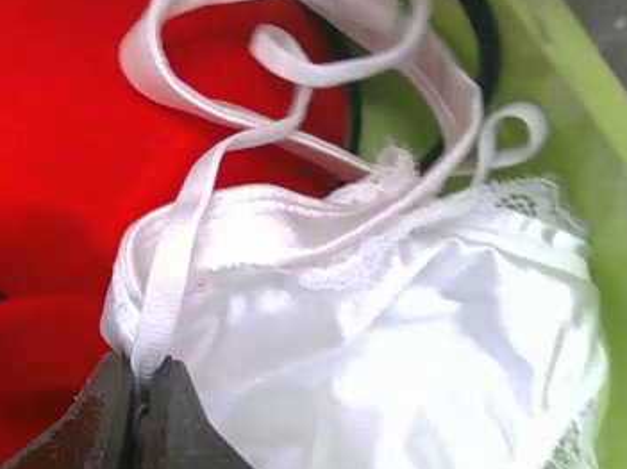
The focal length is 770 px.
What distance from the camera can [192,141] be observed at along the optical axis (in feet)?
0.595

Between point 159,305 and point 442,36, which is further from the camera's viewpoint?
point 442,36

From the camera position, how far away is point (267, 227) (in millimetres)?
162

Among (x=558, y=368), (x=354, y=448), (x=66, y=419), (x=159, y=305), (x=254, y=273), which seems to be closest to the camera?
(x=66, y=419)

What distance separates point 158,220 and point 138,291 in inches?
0.68

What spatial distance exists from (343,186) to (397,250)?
2.0 cm

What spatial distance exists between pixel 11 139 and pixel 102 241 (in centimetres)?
3.2

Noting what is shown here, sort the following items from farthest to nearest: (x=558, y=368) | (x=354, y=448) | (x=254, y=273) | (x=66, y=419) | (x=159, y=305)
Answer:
(x=558, y=368)
(x=354, y=448)
(x=254, y=273)
(x=159, y=305)
(x=66, y=419)

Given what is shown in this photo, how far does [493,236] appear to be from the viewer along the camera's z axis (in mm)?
199

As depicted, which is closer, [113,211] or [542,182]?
[113,211]

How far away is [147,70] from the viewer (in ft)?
0.549

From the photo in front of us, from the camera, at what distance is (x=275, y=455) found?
0.177 m

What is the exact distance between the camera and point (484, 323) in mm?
203

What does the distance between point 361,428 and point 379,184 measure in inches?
2.35

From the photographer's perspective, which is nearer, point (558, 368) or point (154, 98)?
point (154, 98)

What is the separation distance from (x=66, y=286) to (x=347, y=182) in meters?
0.075

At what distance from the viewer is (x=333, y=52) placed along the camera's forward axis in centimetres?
20.5

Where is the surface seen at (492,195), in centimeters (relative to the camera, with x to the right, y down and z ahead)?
(4.2, -0.9, 19.8)

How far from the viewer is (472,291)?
0.200m

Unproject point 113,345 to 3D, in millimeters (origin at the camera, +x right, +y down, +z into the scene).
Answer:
(-37, 20, 138)

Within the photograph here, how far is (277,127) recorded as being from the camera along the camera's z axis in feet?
0.608

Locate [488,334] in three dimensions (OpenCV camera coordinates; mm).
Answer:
(43, 26, 204)
